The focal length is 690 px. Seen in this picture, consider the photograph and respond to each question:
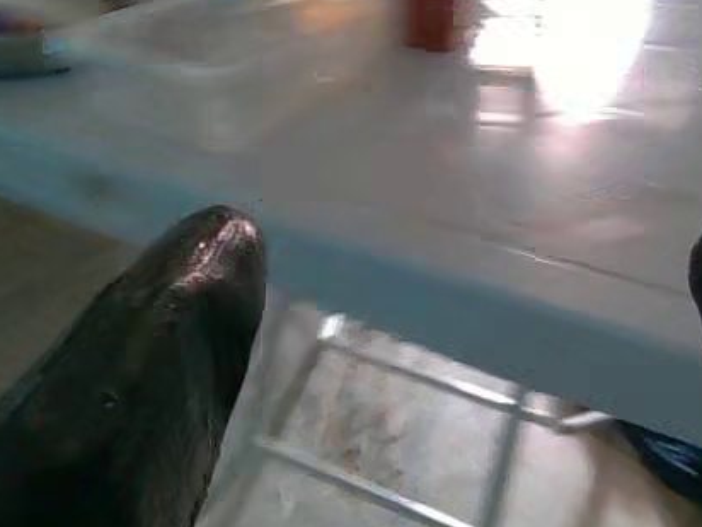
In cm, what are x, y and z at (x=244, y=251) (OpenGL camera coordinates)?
(-1.4, 0.2, -9.3)

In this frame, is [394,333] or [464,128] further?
[464,128]

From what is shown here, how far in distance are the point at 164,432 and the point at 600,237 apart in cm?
24.5

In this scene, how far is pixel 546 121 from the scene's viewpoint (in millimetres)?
384

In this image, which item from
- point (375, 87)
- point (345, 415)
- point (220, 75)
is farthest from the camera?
point (345, 415)

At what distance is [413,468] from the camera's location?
3.568 ft

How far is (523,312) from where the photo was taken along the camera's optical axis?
0.809 ft

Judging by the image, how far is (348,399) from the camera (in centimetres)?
120.4

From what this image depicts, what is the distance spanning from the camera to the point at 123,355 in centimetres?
6.8

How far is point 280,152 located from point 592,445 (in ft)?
3.075

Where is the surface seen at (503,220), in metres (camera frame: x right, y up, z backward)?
(0.065, 0.018, -0.294)

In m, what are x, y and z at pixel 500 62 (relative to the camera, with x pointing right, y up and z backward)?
(0.102, 0.138, -0.464)

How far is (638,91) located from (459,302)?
25.5cm

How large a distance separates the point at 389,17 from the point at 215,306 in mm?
468

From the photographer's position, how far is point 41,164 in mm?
352

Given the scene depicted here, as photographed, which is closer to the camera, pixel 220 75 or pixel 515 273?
pixel 515 273

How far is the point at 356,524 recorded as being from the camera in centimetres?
101.3

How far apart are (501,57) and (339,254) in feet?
0.858

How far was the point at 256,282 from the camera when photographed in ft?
0.316

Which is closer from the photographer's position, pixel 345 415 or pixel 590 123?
pixel 590 123

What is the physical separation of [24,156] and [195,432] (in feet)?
1.059

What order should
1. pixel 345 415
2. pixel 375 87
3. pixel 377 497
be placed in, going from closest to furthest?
pixel 375 87 → pixel 377 497 → pixel 345 415

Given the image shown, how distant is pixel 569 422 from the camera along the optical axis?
1146mm
